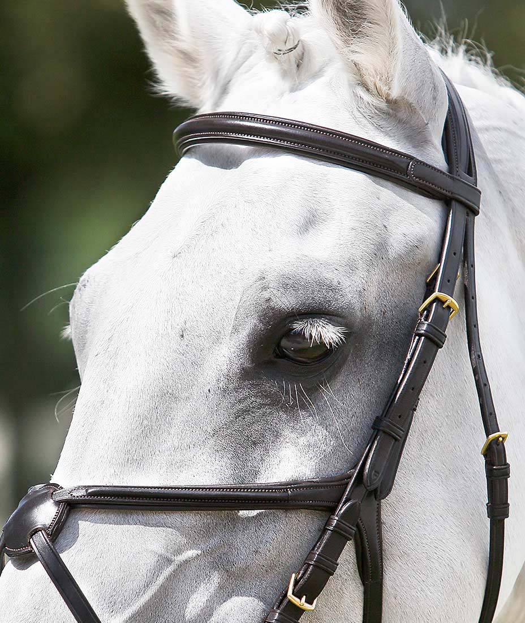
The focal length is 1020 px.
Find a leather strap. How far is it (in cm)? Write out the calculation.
Location: (325, 149)
Edges: (188, 119), (477, 189)
Apparent size = √((477 - 188)² + (189 - 119)²) = 297 px
Actual size ≈ 21.1 cm
Depth = focal length · actual size / apparent size = 1020 · 21.1 / 297 = 72.5 cm
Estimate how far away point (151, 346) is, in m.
0.669
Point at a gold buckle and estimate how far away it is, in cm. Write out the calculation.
Location: (443, 300)
Edges: (425, 301), (459, 306)
Apparent size = √((459 - 425)² + (306 - 301)²) = 34 px
Actual size ≈ 2.4 cm
Depth = focal length · actual size / apparent size = 1020 · 2.4 / 34 = 72.0 cm
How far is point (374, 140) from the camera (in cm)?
73.3
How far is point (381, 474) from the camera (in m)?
0.661
